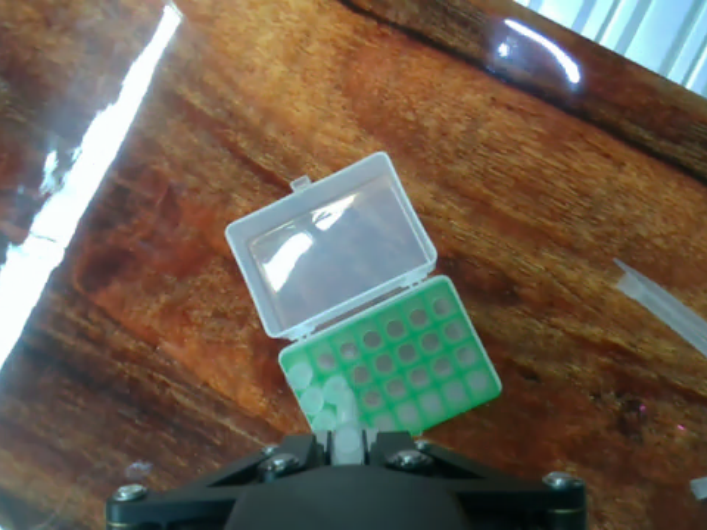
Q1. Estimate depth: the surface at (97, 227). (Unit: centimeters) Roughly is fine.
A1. 58

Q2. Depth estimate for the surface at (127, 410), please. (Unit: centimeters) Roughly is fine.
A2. 58

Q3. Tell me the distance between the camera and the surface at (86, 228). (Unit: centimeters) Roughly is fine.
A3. 58

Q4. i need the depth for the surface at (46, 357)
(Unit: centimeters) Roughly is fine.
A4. 58

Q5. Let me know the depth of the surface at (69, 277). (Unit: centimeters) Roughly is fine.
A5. 58

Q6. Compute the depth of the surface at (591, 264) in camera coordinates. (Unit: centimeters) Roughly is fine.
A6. 56

